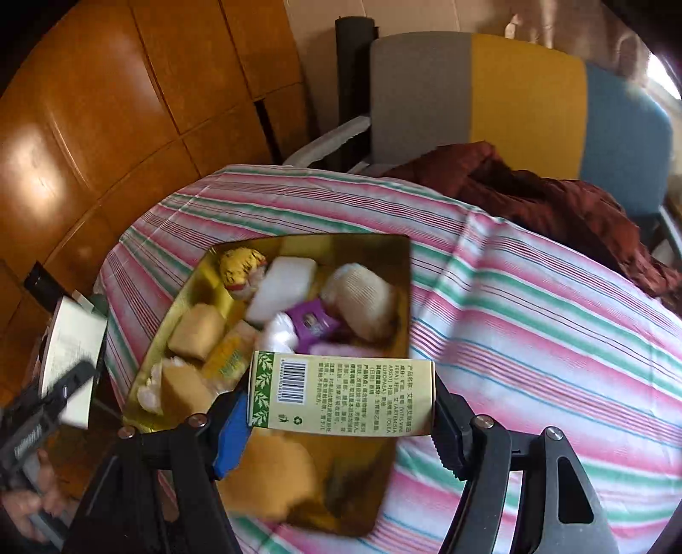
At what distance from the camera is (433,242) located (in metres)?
0.322

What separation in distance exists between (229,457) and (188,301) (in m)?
0.289

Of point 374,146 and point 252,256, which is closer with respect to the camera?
point 252,256

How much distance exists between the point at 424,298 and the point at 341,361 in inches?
7.90

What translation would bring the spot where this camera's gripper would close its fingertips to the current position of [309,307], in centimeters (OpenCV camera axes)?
(-3.0, -2.8, 12.4)

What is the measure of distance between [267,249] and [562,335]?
0.373 metres

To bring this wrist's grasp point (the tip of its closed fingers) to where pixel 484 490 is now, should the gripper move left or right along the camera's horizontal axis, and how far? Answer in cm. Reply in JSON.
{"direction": "right", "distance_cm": 3.4}

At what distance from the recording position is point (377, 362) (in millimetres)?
95

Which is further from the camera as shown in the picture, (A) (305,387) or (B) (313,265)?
(B) (313,265)

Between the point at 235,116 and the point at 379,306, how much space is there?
3.591 ft

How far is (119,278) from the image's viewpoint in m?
0.471

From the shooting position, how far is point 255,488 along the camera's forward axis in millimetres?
116

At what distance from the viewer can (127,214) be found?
2.131 feet

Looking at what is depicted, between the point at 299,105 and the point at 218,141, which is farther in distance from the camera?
the point at 299,105

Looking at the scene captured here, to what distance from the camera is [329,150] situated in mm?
717

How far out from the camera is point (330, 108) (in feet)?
3.711

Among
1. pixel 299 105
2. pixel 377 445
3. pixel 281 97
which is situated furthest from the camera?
pixel 299 105

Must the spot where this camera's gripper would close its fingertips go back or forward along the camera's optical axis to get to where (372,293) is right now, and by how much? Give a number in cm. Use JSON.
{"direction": "forward", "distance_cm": 10.7}

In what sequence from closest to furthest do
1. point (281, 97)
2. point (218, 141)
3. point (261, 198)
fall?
point (261, 198) < point (218, 141) < point (281, 97)

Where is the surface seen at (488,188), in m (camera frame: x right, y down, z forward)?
(0.284, -0.210, 0.410)

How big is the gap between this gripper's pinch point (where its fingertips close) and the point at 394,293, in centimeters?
12.8

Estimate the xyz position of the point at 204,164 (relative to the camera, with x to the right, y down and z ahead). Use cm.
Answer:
(-53.5, -53.1, 84.0)

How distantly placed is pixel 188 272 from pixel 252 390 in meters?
0.398

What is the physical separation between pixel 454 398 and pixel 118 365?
1.533 ft

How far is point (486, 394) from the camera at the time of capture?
0.652 feet

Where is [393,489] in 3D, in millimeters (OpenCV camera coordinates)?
(43, 154, 167)

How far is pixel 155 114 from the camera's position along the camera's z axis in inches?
22.35
